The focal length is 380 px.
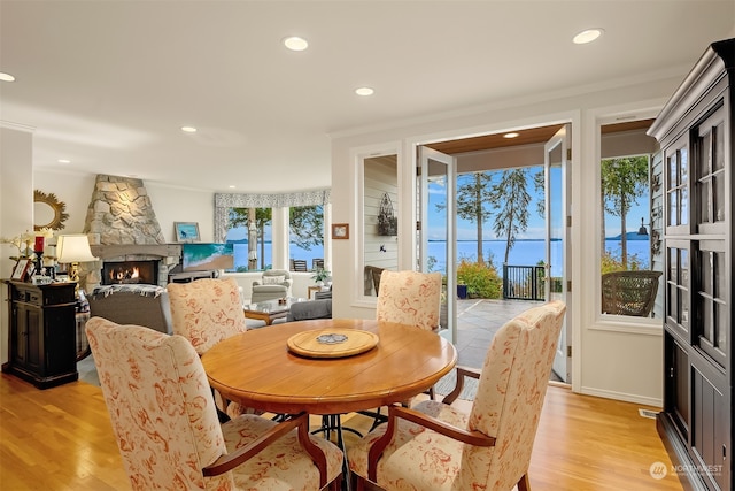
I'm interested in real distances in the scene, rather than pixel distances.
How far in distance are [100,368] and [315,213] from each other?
8187 mm

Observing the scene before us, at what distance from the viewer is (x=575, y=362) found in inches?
125

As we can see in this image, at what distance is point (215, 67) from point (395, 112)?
5.42ft

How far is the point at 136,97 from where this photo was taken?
321cm

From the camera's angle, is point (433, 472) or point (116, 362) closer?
point (116, 362)

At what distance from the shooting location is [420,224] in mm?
3955

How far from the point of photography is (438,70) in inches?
108

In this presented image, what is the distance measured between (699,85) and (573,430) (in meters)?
2.14

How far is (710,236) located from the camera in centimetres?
171

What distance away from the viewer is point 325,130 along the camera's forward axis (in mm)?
4219

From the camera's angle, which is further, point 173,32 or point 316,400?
point 173,32

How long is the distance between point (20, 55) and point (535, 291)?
879 cm

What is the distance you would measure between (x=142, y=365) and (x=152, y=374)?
4 centimetres

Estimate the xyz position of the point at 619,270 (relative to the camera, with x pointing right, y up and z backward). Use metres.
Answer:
(2.12, -0.21, -3.19)

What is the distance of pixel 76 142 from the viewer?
4.57 meters

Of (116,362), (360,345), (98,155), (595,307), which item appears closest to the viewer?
(116,362)

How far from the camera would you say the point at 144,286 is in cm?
410

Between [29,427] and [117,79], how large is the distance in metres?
2.57

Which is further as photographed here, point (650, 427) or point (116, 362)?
point (650, 427)

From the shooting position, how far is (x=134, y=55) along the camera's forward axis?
98.3 inches

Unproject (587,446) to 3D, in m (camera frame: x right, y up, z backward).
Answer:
(1.36, -1.25, -2.35)

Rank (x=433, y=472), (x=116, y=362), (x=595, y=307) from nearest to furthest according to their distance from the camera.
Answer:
(x=116, y=362) → (x=433, y=472) → (x=595, y=307)

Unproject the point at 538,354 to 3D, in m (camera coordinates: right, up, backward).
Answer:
(0.59, -0.38, -1.31)
